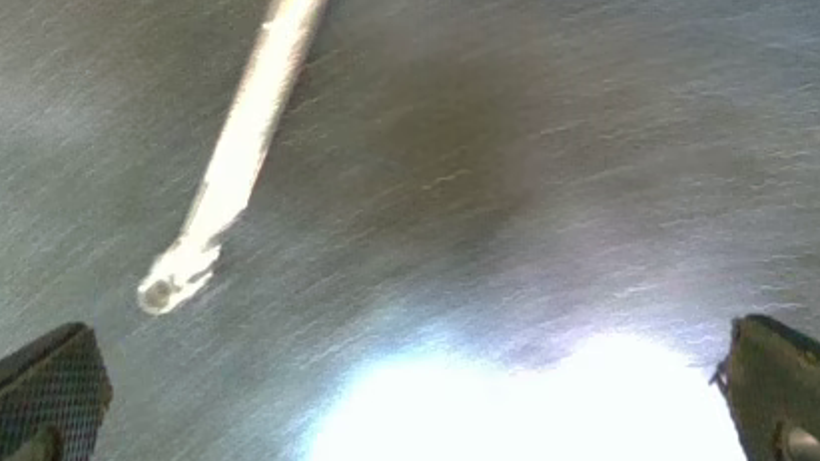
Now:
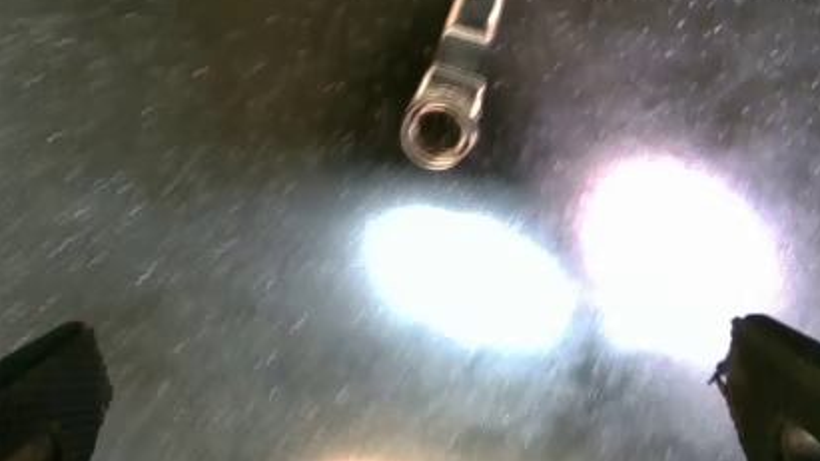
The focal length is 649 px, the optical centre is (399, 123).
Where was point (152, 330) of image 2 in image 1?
out of view
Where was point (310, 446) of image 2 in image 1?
out of view
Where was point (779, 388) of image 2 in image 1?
on the gripper
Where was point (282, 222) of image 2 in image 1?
hidden
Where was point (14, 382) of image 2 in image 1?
on the gripper
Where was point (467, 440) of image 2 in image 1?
out of view
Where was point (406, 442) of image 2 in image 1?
out of view
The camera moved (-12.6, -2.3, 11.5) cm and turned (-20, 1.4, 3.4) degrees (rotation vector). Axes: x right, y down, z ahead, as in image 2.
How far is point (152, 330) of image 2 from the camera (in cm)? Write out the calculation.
In image 1: out of view, so can't triangulate
Depth by eye: about 19.6 cm
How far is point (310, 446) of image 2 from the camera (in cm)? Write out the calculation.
In image 1: out of view, so can't triangulate
Depth by eye: about 19.7 cm
